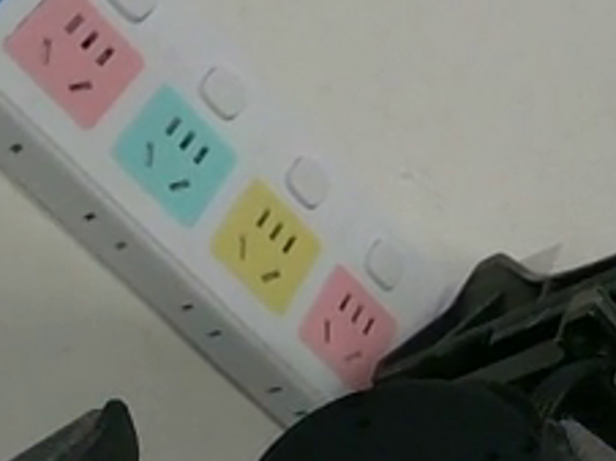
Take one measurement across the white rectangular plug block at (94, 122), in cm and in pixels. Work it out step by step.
Actual span ≈ 8.0 cm
Edges: (28, 190), (201, 16)
Span in pixels = sqrt((201 - 28)^2 + (190 - 16)^2) = 245 px
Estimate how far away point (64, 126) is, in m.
0.304
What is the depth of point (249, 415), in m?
0.367
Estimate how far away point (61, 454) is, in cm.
12.5
